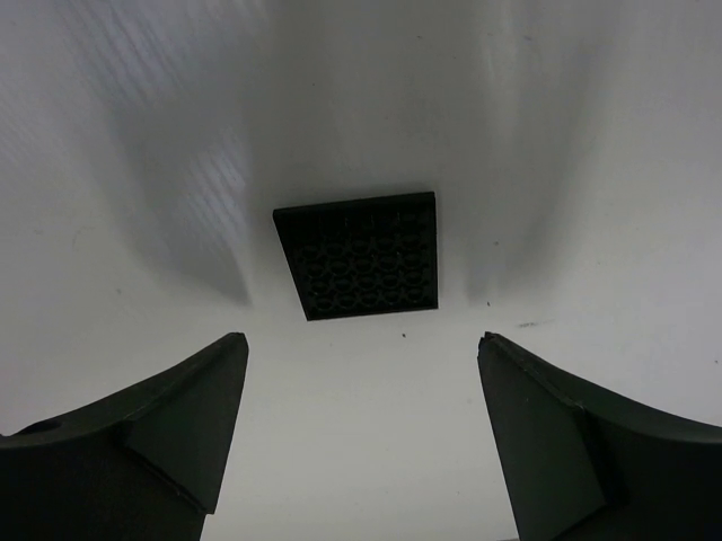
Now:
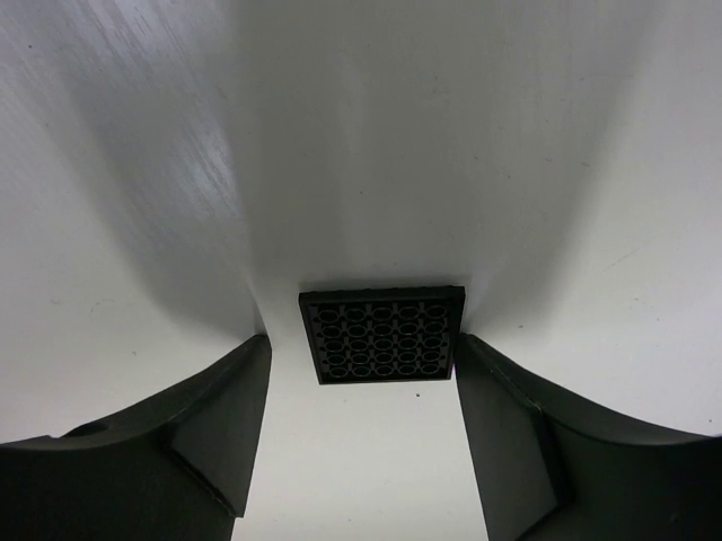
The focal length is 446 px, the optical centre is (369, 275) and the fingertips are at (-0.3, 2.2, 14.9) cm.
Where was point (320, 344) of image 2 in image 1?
[302, 271]
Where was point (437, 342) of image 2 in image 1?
[417, 261]
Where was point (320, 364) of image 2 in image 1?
[306, 296]
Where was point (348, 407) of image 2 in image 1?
[337, 349]
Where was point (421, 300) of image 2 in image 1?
[395, 210]
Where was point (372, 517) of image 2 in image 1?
[382, 500]
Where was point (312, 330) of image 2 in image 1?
[292, 254]
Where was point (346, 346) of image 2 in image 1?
[328, 272]
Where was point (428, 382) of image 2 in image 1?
[416, 313]
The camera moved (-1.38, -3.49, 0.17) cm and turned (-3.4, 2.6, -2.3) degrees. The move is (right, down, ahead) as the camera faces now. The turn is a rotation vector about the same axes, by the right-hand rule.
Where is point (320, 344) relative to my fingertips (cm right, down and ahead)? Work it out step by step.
Same point in image 1: (302, 271)
Lens distortion: small
Corrected for the turn = (302, 271) rotated by (3.4, -2.6, 2.3) degrees = (282, 241)
Parallax in y = 241 - 344 = -103 px
Pixels from centre = 241 - 275 = -34 px
Depth = (focal length × move down - pixels from centre × move ahead) / parallax = (446 × (-3.49) - (-34) × 0.17) / (-103) = (-1556.54 - (-5.78)) / (-103) = -1550.76 / (-103) = 15.1 cm
Right of the camera = (x - centre x) × depth / focal length = (320 - 369) × 15.1 / 446 = -1.7 cm
Down from the camera = (y - centre y) × depth / focal length = (344 - 275) × 15.1 / 446 = 2.3 cm
Offset = (right, down, depth) - fingertips = (-1.7, 2.3, 15.1) - (-0.3, 2.2, 14.9) = (-1.4, 0.1, 0.2) cm
If I closed now, would that point be between the fingertips? yes
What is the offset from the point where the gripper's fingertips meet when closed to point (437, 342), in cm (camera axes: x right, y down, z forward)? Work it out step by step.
Same point in image 1: (417, 261)
Lens distortion: small
Corrected for the turn = (417, 261) rotated by (3.4, -2.6, 2.3) degrees = (398, 236)
Parallax in y = 236 - 342 = -106 px
Pixels from centre = 236 - 275 = -39 px
Depth = (focal length × move down - pixels from centre × move ahead) / parallax = (446 × (-3.49) - (-39) × 0.17) / (-106) = (-1556.54 - (-6.63)) / (-106) = -1549.91 / (-106) = 14.6 cm
Right of the camera = (x - centre x) × depth / focal length = (437 - 369) × 14.6 / 446 = 2.2 cm
Down from the camera = (y - centre y) × depth / focal length = (342 - 275) × 14.6 / 446 = 2.2 cm
Offset = (right, down, depth) - fingertips = (2.2, 2.2, 14.6) - (-0.3, 2.2, 14.9) = (2.5, 0.0, -0.3) cm
If I closed now, would that point be between the fingertips? maybe
